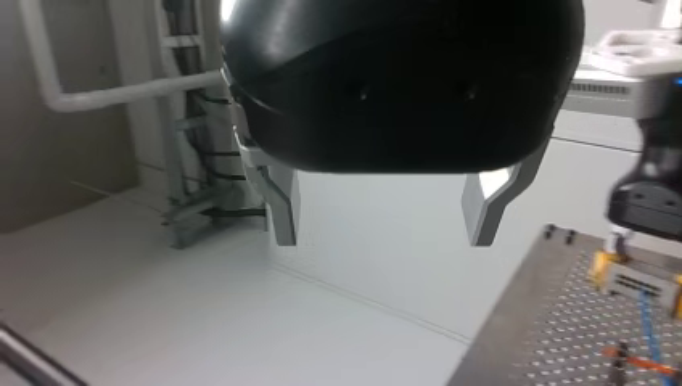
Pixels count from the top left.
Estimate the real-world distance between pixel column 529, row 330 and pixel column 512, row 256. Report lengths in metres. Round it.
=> approximately 0.9 m
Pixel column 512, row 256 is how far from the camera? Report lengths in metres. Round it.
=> approximately 1.4 m
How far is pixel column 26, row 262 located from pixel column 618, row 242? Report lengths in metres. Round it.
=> approximately 2.1 m
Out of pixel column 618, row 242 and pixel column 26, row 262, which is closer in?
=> pixel column 618, row 242
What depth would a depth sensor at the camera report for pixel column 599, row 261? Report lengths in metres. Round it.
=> approximately 0.4 m
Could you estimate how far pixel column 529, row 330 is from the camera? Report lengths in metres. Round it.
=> approximately 0.5 m
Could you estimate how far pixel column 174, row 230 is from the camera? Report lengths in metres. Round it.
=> approximately 2.0 m
